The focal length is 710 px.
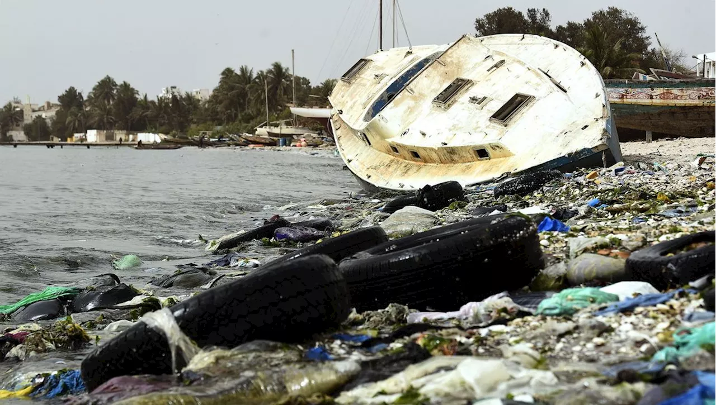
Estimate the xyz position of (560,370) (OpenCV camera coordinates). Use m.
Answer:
(0.82, 0.68, 2.89)

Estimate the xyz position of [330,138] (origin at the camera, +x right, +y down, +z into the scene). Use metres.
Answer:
(-2.56, -5.89, 65.94)

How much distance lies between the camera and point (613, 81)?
1048 inches

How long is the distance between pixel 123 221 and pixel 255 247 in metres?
5.90

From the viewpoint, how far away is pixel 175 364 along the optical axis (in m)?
3.68

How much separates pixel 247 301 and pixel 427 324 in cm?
98

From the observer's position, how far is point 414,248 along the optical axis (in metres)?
4.63

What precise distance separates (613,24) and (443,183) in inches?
1960

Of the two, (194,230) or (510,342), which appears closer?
(510,342)

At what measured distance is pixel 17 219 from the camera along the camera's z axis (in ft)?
49.0

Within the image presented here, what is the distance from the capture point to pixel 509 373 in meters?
2.84

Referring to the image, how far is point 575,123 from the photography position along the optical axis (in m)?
12.7

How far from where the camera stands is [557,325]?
3451mm

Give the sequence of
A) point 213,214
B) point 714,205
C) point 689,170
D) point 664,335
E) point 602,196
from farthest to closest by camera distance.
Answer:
point 213,214
point 689,170
point 602,196
point 714,205
point 664,335

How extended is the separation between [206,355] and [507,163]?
986cm

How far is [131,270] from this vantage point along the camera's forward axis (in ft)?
29.4

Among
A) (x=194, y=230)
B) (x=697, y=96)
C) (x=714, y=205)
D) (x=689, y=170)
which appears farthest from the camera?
(x=697, y=96)

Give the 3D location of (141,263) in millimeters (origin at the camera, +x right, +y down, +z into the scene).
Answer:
(-2842, 807, 9367)

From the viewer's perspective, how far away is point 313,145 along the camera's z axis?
6438 cm

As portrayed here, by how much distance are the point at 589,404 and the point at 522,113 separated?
1119cm

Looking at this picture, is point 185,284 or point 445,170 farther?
point 445,170

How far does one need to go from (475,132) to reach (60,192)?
14915 mm
